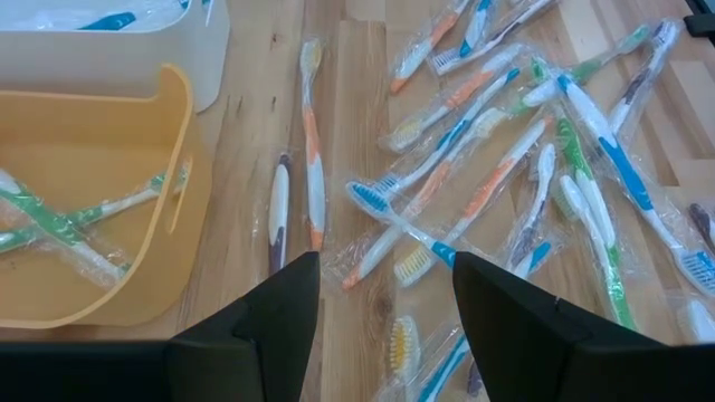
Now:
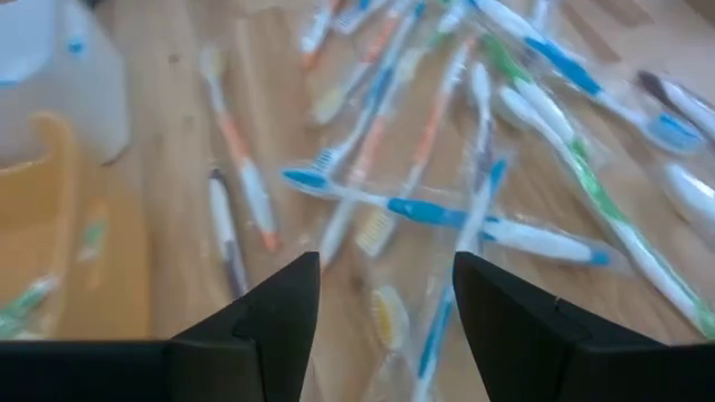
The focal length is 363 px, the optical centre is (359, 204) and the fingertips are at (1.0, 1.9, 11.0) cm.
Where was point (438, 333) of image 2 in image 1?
[445, 378]
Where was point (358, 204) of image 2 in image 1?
[405, 235]
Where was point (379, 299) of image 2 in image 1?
[399, 326]
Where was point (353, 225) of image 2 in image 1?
[394, 251]
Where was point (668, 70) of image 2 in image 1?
out of view
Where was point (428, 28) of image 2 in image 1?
[514, 96]
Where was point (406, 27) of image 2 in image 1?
[494, 87]
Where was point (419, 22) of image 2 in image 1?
[507, 88]
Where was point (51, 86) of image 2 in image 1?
[178, 41]
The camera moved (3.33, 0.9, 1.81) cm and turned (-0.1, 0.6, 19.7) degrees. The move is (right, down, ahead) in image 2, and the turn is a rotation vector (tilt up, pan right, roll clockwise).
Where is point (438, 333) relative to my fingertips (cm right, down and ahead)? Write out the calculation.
Match in image 1: (445, 378)
Lens distortion: small
Without the rotation = (445, 378) rotated by (0.1, -0.6, -19.7) degrees = (494, 338)
Shift in x = 494 - 438 = 56 px
Pixels from centre = 494 - 359 = 135 px
Depth = (focal length × move right - pixels from centre × move ahead) / shift = (363 × 3.33 - 135 × 1.81) / 56 = (1208.79 - 244.35) / 56 = 964.44 / 56 = 17.2 cm
Right of the camera = (x - centre x) × depth / focal length = (438 - 359) × 17.2 / 363 = 3.7 cm
Down from the camera = (y - centre y) × depth / focal length = (333 - 204) × 17.2 / 363 = 6.1 cm
From the fingertips = (right, down, depth) - fingertips = (3.7, 6.1, 17.2) - (1.0, 1.9, 11.0) = (2.7, 4.2, 6.2) cm
Is that point where the fingertips would close? no
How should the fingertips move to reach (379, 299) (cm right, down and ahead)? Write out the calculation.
Match in image 1: (399, 326)
Lens distortion: small
Without the rotation = (399, 326) rotated by (0.1, -0.6, -19.7) degrees = (434, 305)
Shift in x = 434 - 379 = 55 px
Pixels from centre = 434 - 359 = 75 px
Depth = (focal length × move right - pixels from centre × move ahead) / shift = (363 × 3.33 - 75 × 1.81) / 55 = (1208.79 - 135.75) / 55 = 1073.04 / 55 = 19.5 cm
Right of the camera = (x - centre x) × depth / focal length = (379 - 359) × 19.5 / 363 = 1.1 cm
Down from the camera = (y - centre y) × depth / focal length = (299 - 204) × 19.5 / 363 = 5.1 cm
From the fingertips = (right, down, depth) - fingertips = (1.1, 5.1, 19.5) - (1.0, 1.9, 11.0) = (0.1, 3.2, 8.5) cm
Is that point where the fingertips would close? no
